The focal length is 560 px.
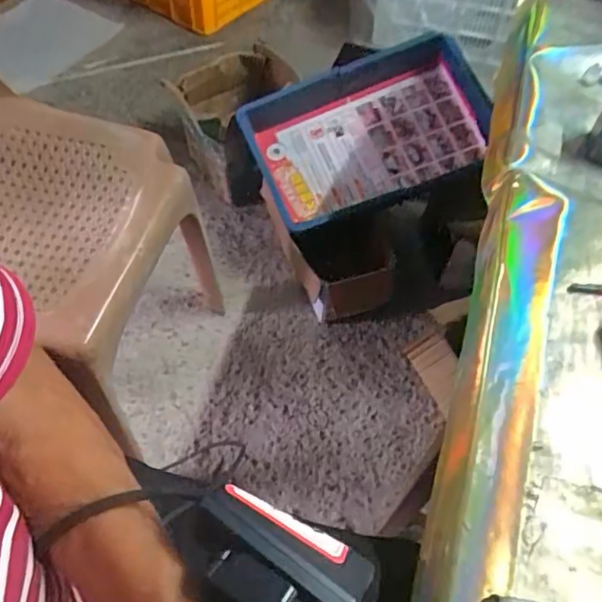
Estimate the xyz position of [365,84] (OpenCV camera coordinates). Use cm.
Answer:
(11.8, -39.7, 102.6)

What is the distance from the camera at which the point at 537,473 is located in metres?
0.379

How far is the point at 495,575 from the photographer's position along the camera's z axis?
0.349m

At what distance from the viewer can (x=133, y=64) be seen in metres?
1.338

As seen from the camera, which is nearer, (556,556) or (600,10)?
(556,556)

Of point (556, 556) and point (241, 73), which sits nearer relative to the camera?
point (556, 556)

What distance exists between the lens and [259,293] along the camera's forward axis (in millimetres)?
1089

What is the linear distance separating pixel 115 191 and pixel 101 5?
88.8 cm

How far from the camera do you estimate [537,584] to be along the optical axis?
13.49 inches

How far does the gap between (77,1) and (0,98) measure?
806 millimetres

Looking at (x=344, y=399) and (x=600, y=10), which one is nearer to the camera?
(x=600, y=10)

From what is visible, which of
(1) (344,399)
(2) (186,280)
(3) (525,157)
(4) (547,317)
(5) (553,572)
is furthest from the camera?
(2) (186,280)

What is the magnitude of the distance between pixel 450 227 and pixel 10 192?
0.674m

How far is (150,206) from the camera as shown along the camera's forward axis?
0.658 m

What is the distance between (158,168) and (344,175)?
0.397 metres

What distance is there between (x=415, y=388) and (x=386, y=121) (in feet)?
1.624

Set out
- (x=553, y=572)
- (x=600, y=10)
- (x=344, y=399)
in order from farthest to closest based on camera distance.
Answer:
(x=344, y=399) > (x=600, y=10) > (x=553, y=572)

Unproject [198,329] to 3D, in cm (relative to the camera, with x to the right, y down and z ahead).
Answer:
(-19.1, 5.3, 103.2)

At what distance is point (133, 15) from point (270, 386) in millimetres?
969

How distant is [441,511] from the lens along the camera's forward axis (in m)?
0.400

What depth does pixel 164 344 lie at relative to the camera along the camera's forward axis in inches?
39.83

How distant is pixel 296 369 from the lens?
0.992 metres

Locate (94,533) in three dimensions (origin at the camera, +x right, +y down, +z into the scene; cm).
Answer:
(-8.5, 9.6, 22.9)
